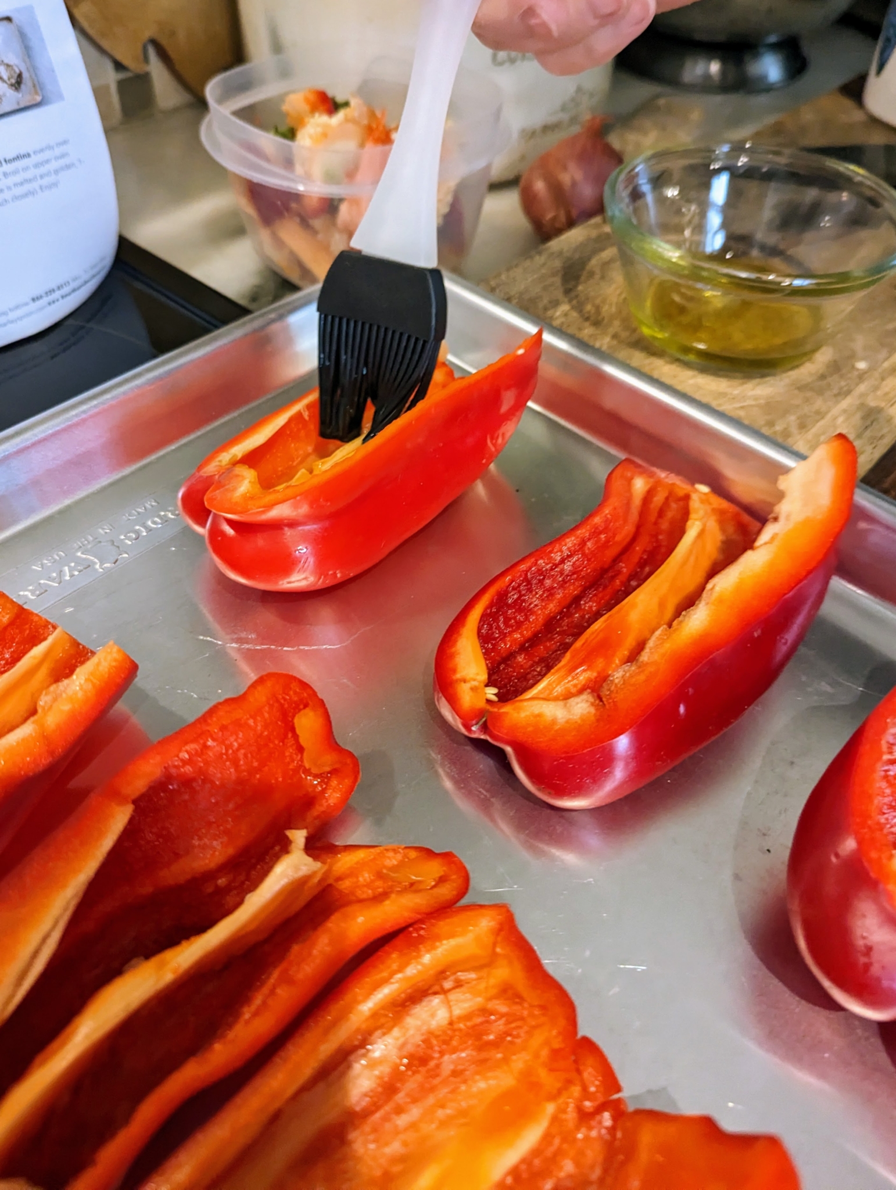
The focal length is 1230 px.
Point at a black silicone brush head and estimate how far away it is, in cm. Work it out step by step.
Location: (375, 340)
Edges: (349, 440), (396, 262)
Size in the image = sqrt((396 - 349)^2 + (440 - 262)^2) = 184 px
Real size ≈ 4.5 cm
Depth = focal length * real size / size in the image = 1230 * 4.5 / 184 = 30.1 cm
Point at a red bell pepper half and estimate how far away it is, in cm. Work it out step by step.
Location: (641, 627)
Edges: (470, 734), (852, 488)
Size in the image = sqrt((852 - 470)^2 + (734 - 488)^2) = 454 px
Real size ≈ 10.0 cm
Depth = focal length * real size / size in the image = 1230 * 10.0 / 454 = 27.1 cm
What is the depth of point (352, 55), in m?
0.406
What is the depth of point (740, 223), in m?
0.383
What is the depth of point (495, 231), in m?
0.432
